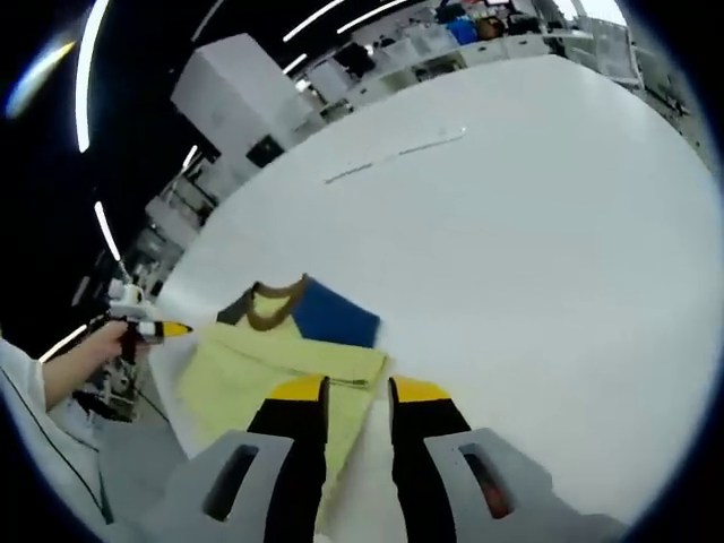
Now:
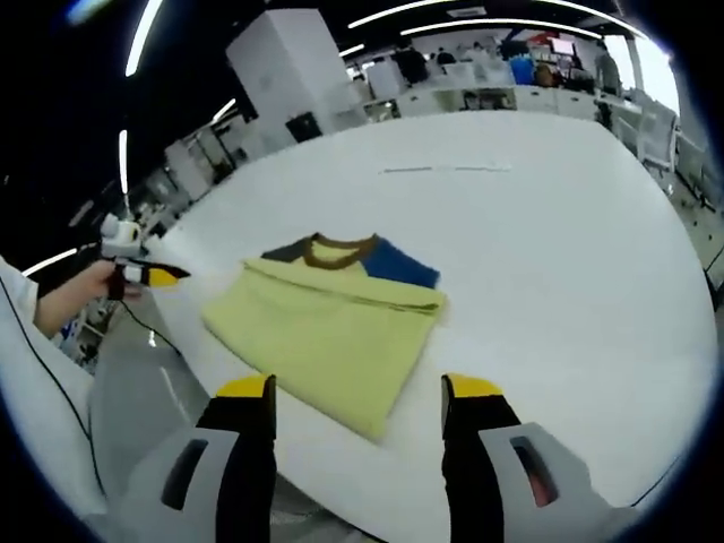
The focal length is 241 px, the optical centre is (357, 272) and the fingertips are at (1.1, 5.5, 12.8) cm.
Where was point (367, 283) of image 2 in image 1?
[297, 347]
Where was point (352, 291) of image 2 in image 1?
[285, 362]
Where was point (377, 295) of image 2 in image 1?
[307, 366]
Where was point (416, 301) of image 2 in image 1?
[348, 375]
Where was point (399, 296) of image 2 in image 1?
[330, 362]
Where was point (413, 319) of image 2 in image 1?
[349, 393]
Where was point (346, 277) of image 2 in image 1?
[279, 341]
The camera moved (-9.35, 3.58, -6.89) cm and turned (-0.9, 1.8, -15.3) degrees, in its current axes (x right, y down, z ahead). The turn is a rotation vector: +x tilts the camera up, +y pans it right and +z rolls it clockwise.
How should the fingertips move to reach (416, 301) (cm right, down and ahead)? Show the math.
In image 1: (348, 375)
Lens distortion: small
Without the rotation = (348, 375) rotated by (0.9, -1.8, 15.3) degrees = (314, 364)
Shift in x = 314 - 416 = -102 px
Pixels from centre = 314 - 357 = -43 px
Depth = (focal length * move right - pixels from centre * move ahead) / shift = (241 * (-9.35) - (-43) * (-6.89)) / (-102) = (-2253.35 - 296.27) / (-102) = -2549.62 / (-102) = 25.0 cm
Right of the camera ≈ 6.3 cm
Down from the camera ≈ 3.1 cm
From the fingertips = (right, down, depth) - fingertips = (6.3, 3.1, 25.0) - (1.1, 5.5, 12.8) = (5.2, -2.4, 12.2) cm
If I closed now, would that point be between the fingertips? no
